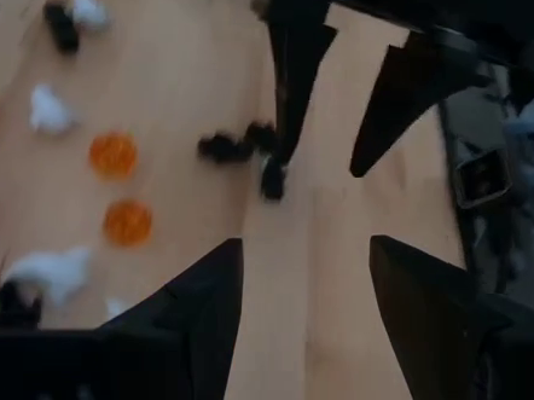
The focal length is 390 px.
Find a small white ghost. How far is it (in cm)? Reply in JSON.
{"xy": [54, 271], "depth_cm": 16.6}
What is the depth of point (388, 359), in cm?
8.4
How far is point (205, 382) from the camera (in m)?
0.061
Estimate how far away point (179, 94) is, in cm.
24.7
